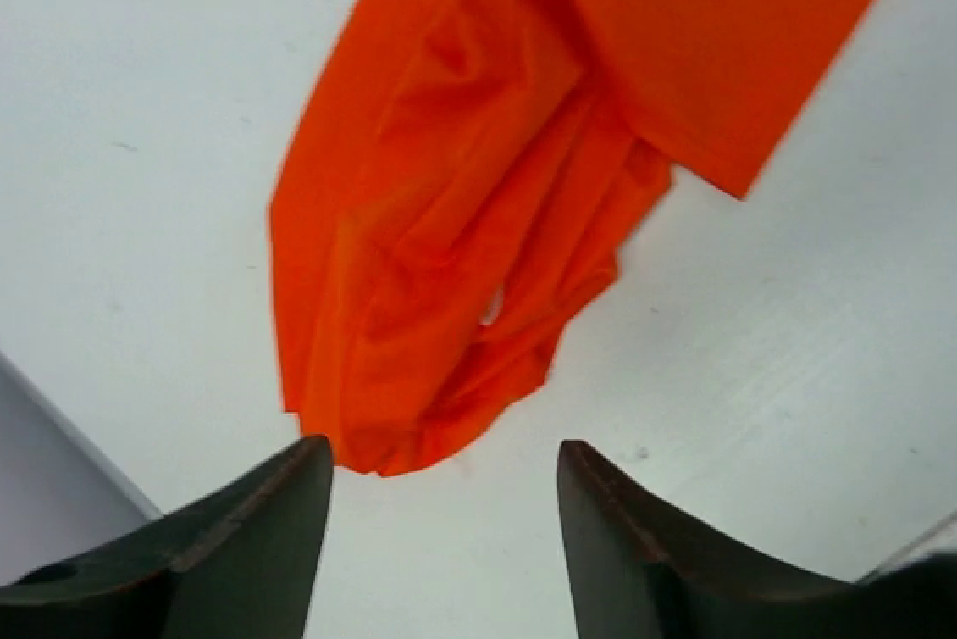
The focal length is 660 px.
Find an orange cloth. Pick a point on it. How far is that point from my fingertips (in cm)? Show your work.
Where the fingertips would meet: pixel (444, 450), depth ≈ 14.9 cm
Orange cloth: pixel (507, 105), depth ≈ 31.0 cm
Ahead = object depth - fingertip depth = 31.0 - 14.9 = 16.1 cm
Right of the fingertips ≈ 2.3 cm
Down from the fingertips ≈ -14.3 cm
Total distance = √(ahead² + right² + down²) = √(16.1² + 2.3² + (-14.3)²) = 21.7 cm
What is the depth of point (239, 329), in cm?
43.7
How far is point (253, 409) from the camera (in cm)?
44.9
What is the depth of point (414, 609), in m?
0.46
